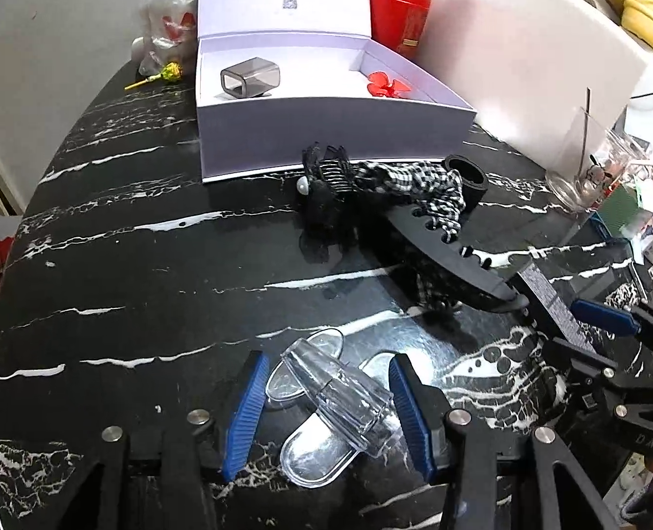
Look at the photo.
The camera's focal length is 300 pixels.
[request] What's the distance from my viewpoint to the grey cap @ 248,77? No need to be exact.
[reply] 24 centimetres
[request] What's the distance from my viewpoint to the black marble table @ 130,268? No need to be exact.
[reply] 15 centimetres
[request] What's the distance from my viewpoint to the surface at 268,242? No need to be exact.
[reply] 17 centimetres
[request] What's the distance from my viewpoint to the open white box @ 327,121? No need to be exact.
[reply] 19 centimetres
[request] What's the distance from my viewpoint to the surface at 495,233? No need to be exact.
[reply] 21 centimetres
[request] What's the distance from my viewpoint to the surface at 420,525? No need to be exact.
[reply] 9 centimetres
